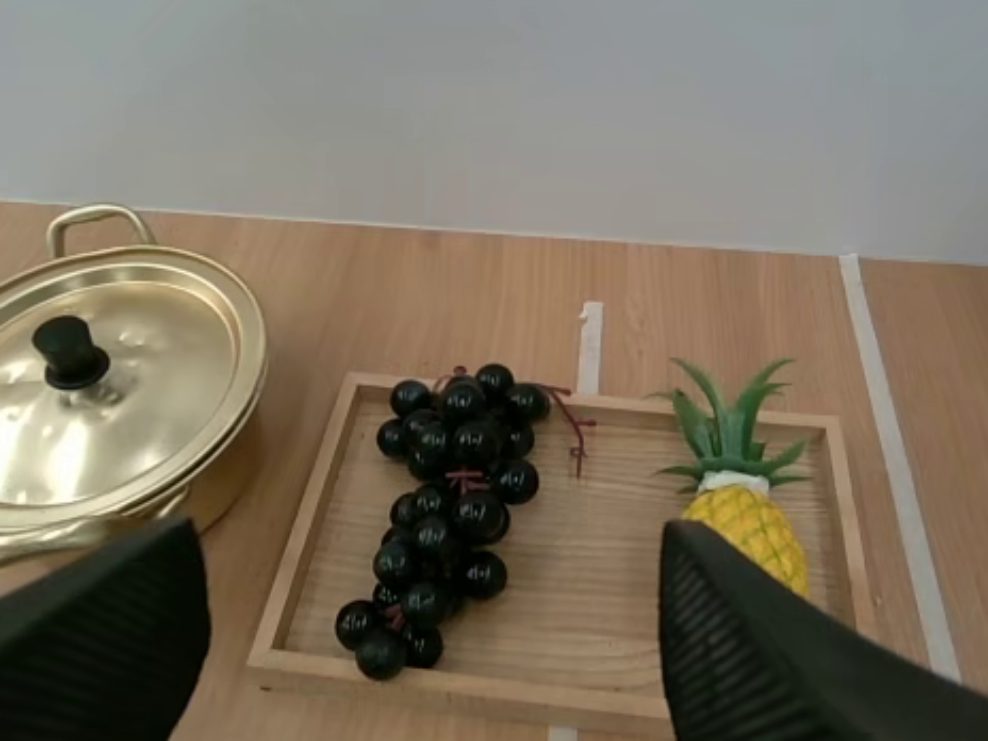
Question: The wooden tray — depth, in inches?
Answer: Approximately 14.3 inches.

